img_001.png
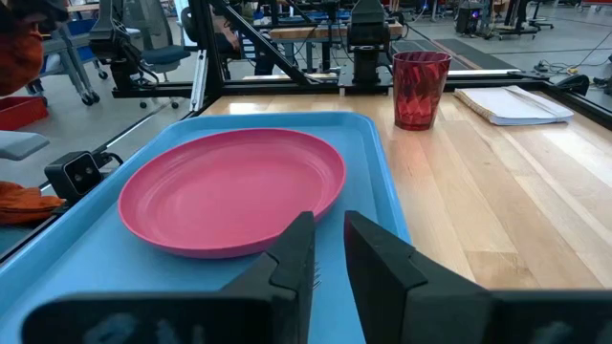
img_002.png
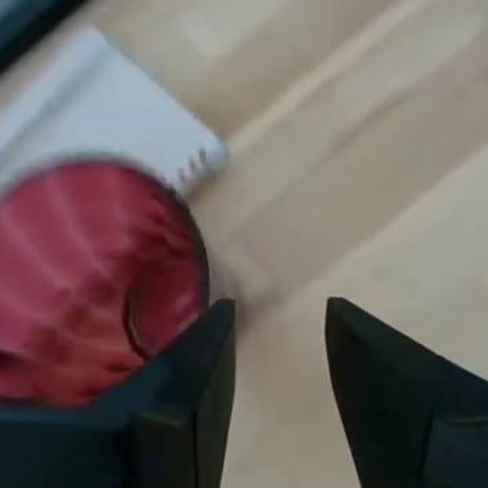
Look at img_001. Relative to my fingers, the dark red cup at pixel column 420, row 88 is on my right.
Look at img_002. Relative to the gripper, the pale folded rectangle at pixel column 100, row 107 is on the left.
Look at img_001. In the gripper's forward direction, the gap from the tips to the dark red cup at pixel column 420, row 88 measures 399 millimeters.
